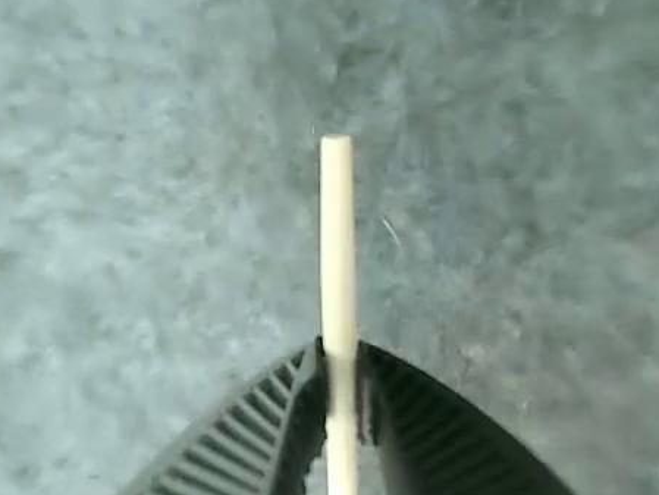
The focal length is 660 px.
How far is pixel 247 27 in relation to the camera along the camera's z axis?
0.124 metres

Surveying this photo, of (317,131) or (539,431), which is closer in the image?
(317,131)

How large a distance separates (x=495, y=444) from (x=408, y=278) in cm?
5.3

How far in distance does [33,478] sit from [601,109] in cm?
15.8

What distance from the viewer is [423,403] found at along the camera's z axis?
0.109 m

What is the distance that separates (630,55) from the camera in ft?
0.401

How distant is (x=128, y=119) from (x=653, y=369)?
12.8 cm

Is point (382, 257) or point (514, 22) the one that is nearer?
point (514, 22)

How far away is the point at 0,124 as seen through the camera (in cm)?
13.5

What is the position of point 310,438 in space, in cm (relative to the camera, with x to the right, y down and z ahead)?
(-0.3, 3.3, 11.4)

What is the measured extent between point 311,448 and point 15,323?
0.078 m

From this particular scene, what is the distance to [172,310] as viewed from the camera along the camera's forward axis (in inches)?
5.91

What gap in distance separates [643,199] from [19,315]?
0.449 feet

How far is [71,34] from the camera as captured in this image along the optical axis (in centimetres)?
12.7

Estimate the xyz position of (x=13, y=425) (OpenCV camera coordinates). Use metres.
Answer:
(-0.075, 0.042, 0.164)

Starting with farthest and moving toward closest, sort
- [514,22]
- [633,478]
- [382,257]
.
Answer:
[633,478], [382,257], [514,22]

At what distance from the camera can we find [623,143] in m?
0.129

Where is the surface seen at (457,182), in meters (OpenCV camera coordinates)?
(0.026, -0.013, 0.135)

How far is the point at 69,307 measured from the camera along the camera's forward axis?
151mm

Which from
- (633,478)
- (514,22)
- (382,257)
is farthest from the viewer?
(633,478)

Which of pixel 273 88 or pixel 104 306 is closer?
pixel 273 88

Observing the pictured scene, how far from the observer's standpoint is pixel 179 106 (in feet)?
0.431

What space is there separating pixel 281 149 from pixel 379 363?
0.154ft
